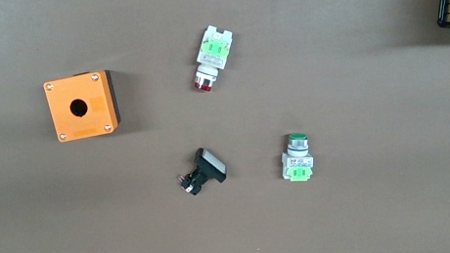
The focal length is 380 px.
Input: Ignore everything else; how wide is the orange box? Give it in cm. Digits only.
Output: 7.9
